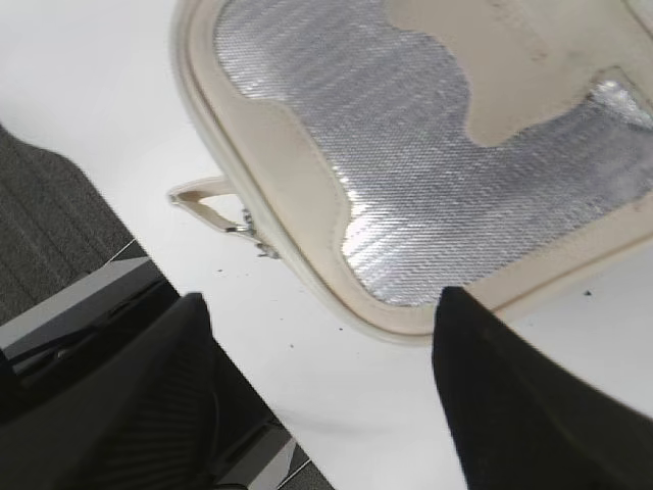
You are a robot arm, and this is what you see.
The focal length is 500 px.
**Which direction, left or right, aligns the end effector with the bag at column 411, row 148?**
Right.

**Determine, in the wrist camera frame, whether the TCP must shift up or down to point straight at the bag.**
Up.

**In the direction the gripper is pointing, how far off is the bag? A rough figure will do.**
8 cm.

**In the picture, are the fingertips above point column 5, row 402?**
Yes.

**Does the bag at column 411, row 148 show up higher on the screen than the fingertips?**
Yes.

